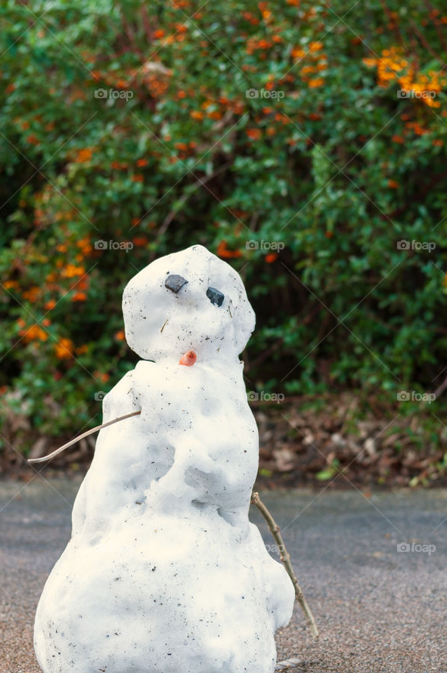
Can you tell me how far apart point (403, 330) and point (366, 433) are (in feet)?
2.44

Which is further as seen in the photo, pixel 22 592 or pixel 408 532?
pixel 408 532

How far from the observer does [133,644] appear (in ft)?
8.56

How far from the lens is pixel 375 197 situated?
659 centimetres

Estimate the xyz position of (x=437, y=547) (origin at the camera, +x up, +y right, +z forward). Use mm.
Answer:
(-1021, 1038, 4734)

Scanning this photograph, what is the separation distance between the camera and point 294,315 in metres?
7.18

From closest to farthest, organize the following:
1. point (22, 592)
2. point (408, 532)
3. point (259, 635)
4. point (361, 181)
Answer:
point (259, 635) → point (22, 592) → point (408, 532) → point (361, 181)

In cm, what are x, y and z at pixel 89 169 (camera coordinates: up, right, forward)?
(120, -96, 701)

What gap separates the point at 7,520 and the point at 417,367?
313 centimetres

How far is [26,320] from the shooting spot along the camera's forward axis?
7.08m

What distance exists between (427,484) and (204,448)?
12.6ft

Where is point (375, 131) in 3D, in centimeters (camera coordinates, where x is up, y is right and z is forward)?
(137, 102, 657)

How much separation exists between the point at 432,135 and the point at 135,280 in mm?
4069

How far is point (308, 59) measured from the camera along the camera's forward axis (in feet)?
21.8

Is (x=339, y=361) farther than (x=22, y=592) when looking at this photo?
Yes

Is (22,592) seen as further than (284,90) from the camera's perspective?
No

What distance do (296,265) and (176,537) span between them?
14.0 ft

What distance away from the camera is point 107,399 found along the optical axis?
2938mm

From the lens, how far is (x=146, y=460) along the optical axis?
109 inches

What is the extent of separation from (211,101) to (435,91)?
152cm

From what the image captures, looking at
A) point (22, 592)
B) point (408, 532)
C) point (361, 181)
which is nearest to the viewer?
point (22, 592)

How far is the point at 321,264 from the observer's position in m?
6.59

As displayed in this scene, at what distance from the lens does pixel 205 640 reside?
103 inches
